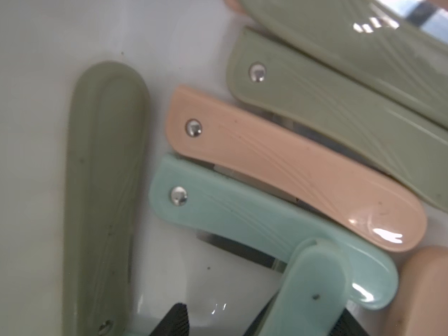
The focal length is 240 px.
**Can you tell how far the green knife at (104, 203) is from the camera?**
3.3 inches.

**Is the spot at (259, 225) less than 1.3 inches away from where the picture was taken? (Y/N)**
N.

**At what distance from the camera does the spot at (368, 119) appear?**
2.8 inches.

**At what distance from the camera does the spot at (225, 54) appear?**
3.3 inches.

